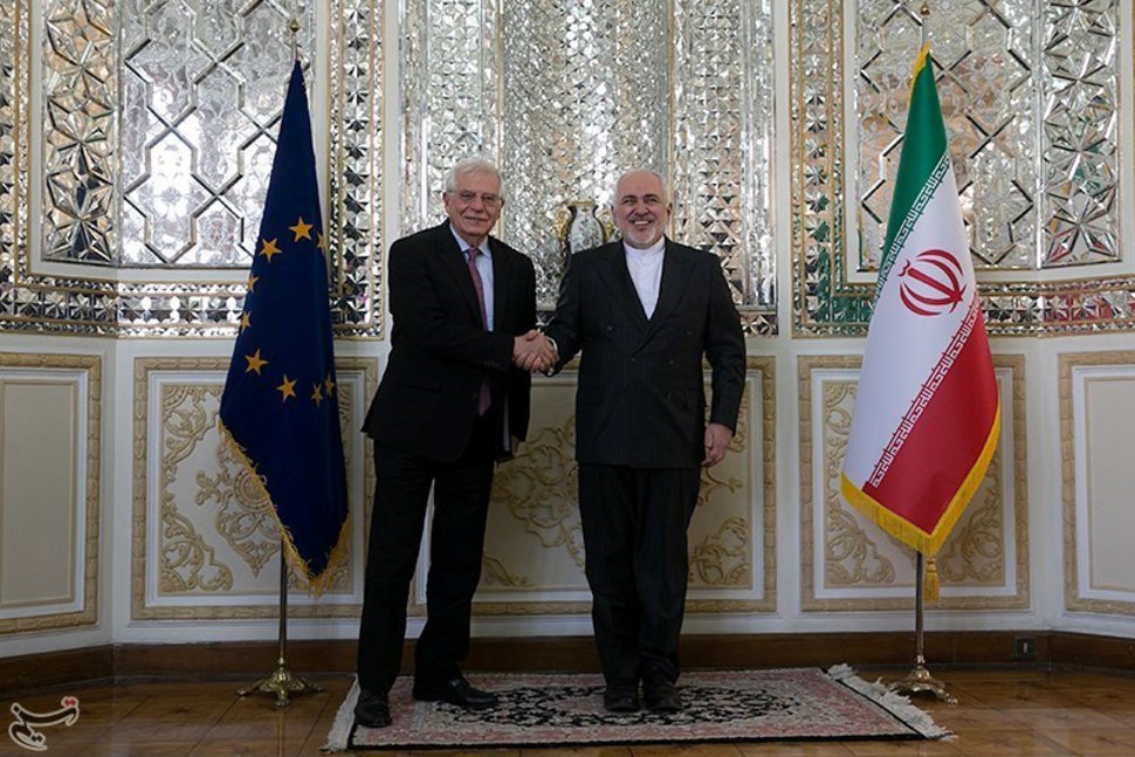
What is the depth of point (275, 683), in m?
3.977
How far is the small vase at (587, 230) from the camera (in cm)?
450.4
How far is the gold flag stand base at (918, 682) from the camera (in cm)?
396.1
